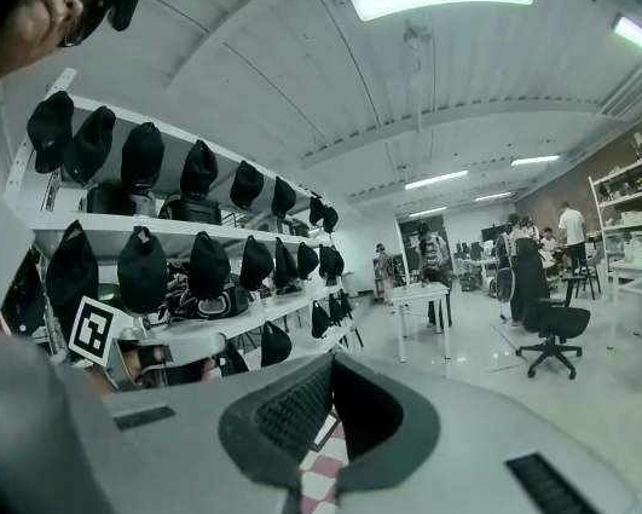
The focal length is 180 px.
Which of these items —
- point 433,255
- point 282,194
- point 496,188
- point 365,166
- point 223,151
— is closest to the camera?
point 223,151

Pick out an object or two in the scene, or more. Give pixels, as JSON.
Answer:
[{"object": "checked cloth", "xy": [321, 468]}]

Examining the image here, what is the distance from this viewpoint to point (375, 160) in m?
2.868

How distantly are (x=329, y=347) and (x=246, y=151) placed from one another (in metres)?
2.461

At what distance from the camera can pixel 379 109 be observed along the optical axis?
1746 millimetres

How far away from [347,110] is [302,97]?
54.3cm

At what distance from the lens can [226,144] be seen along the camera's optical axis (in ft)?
6.281

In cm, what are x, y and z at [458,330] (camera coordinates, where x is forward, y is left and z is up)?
(202.4, -190.9, -101.9)

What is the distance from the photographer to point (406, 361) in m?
1.747

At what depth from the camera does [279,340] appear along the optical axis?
79.2 cm

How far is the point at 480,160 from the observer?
2765 millimetres

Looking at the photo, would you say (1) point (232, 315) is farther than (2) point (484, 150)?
No

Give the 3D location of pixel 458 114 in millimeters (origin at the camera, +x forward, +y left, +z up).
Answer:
(1558, -1637, 1781)

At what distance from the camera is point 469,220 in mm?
3929

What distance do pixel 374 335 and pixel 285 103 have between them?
3279 mm

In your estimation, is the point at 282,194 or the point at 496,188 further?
the point at 496,188

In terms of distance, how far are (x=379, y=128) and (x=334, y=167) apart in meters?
1.069

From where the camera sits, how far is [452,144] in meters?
2.352
